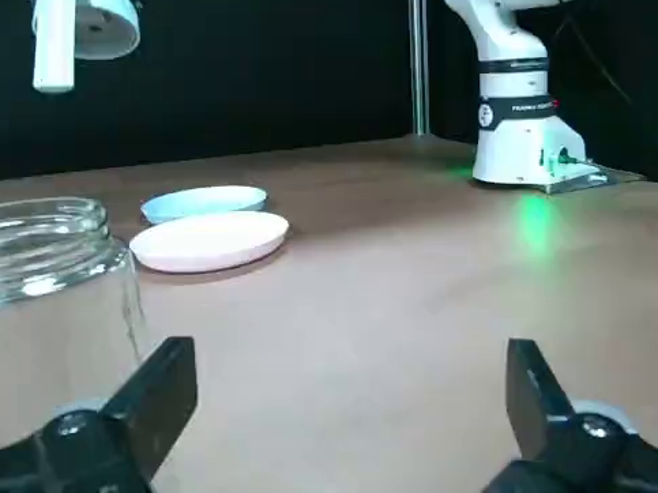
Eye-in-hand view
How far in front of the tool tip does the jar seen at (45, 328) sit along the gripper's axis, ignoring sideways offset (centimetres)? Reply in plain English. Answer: The approach-axis offset between the TCP and the jar seen at (45, 328) is 0.8 centimetres.
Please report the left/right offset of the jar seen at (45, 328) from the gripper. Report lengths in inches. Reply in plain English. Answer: The left-right offset of the jar seen at (45, 328) with respect to the end effector is 3.9 inches to the left.
